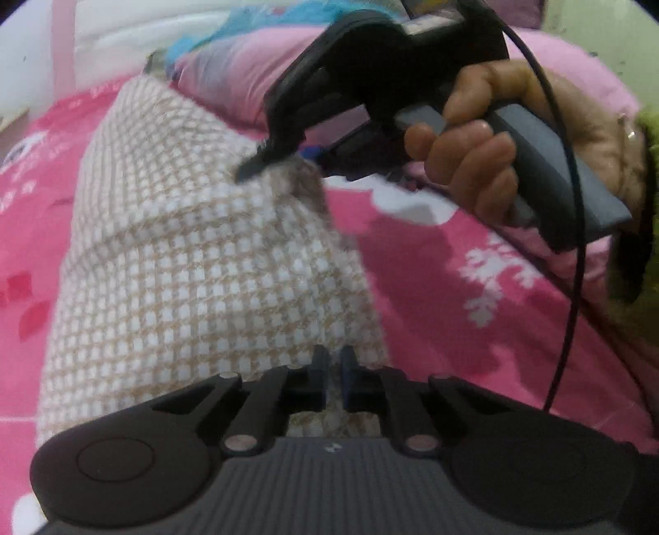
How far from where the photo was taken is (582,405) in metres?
0.169

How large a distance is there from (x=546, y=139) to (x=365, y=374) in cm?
12.5

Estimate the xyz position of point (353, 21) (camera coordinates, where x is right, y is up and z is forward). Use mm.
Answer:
(9, 111, 97)

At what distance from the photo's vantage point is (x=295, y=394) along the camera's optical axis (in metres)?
0.091

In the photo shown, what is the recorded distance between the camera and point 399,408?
2.93 inches

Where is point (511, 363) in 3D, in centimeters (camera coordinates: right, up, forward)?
(13.9, -6.4, 20.2)

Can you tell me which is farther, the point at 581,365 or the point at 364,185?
the point at 364,185

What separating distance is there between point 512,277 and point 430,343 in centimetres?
12.9

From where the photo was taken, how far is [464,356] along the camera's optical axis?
0.666 feet

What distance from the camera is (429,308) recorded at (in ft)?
0.750

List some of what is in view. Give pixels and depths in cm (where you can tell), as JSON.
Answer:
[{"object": "beige-and-white checked garment", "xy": [205, 268]}, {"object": "pink bed sheet", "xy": [433, 288], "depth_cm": 24.3}, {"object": "black cable", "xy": [580, 258]}, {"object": "white headboard", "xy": [123, 29]}]

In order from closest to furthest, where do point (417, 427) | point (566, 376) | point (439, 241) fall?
point (417, 427), point (566, 376), point (439, 241)

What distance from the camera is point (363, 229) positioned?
28.2 cm

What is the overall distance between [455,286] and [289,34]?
0.379 m

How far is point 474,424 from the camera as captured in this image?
6.4 centimetres

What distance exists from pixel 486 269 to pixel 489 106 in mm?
186

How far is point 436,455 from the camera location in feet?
0.184

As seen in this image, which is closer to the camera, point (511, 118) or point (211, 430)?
point (211, 430)
